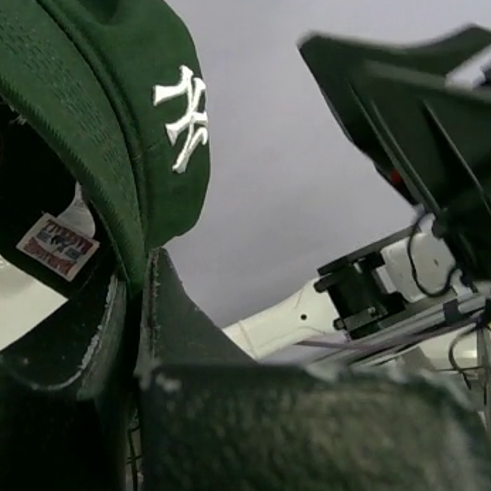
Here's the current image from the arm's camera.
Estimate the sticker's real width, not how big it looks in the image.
0.6 inches
